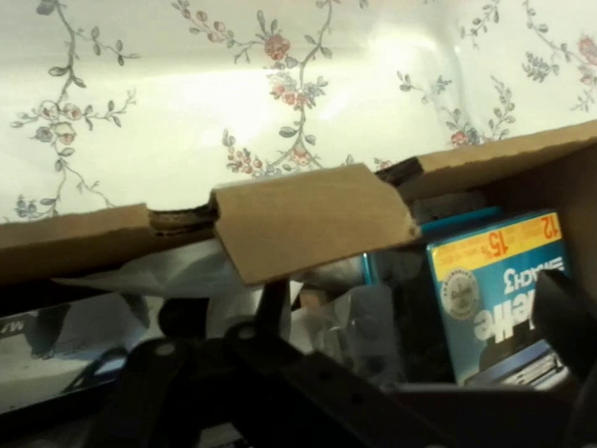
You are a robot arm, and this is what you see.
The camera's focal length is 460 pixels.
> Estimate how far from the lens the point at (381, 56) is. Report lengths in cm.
Around 27.4cm.
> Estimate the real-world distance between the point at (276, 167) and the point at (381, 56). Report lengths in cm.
Around 10.0cm, point to point.
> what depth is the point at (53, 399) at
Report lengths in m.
About 0.176m from the camera.
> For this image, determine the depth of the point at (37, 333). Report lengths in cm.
18.1cm, roughly.
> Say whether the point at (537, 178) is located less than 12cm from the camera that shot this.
no
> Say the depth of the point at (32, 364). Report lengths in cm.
17.8cm from the camera.
